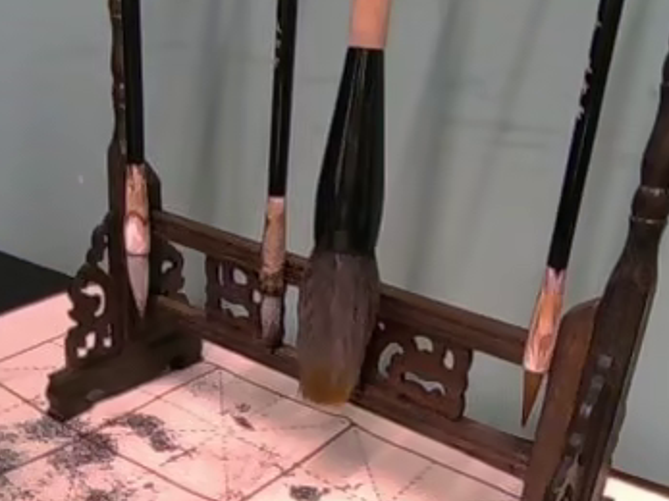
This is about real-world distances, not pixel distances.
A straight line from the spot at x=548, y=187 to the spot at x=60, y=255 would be 0.390 m long.
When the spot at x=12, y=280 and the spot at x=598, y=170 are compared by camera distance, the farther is the spot at x=12, y=280.
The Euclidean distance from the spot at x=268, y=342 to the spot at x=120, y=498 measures 0.098 m.
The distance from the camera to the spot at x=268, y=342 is 0.351 m.
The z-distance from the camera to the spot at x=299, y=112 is 0.448 m.
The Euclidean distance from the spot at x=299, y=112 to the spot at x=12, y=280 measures 0.271 m.
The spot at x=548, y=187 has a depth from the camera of 0.382 m.
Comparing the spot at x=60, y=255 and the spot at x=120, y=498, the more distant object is the spot at x=60, y=255.
